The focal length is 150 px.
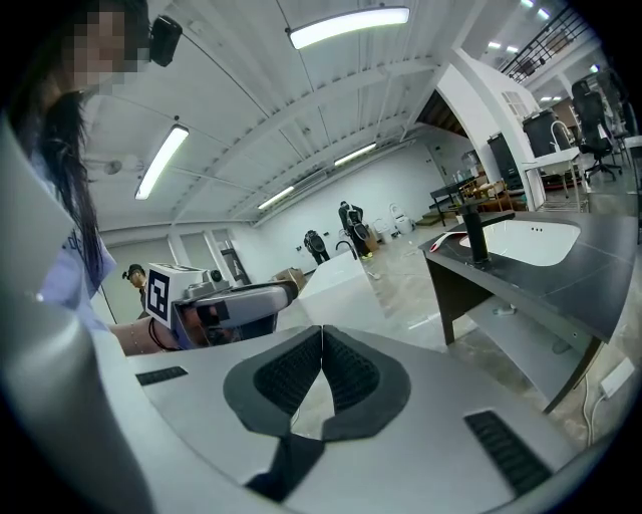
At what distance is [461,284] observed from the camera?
26.86 inches

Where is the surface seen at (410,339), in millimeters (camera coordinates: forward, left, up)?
(1035, -711, -710)

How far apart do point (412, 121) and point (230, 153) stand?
4166mm

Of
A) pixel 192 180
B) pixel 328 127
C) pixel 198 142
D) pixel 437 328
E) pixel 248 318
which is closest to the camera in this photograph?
pixel 248 318

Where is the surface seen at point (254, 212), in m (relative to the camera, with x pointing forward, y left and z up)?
(4.805, 2.343, 1.367)

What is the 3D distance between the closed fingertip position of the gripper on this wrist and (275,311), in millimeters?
57

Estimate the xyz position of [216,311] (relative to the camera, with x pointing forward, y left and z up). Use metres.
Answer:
(0.133, 0.112, -0.062)

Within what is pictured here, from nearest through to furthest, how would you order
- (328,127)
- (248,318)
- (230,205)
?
(248,318) → (328,127) → (230,205)

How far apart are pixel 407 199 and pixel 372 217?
1321 mm

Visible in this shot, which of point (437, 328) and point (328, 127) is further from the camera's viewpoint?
point (328, 127)

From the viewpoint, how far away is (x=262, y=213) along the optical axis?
5.108 m

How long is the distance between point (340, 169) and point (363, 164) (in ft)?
2.433

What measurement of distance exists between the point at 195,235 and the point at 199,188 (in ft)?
5.177

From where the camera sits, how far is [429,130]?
3.286m

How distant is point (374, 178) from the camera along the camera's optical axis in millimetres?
4421

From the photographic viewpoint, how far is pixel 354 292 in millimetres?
1403

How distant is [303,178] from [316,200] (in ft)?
2.760

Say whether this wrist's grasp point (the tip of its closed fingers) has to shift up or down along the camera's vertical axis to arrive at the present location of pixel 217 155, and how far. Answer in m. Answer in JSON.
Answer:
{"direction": "up", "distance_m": 1.558}

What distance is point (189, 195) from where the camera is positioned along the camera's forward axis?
7.024 feet

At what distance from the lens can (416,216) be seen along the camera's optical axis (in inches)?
175.44

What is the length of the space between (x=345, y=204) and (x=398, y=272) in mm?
2014

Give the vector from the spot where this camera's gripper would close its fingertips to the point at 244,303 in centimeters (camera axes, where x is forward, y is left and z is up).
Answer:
(3.1, 7.2, 0.2)

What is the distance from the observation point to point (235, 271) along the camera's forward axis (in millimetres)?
4108

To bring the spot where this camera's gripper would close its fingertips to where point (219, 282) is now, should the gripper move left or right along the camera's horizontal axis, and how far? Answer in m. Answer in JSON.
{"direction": "left", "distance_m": 0.141}

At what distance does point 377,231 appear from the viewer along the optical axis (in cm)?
441.4

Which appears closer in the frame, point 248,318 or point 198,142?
point 248,318

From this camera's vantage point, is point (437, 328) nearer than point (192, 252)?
Yes
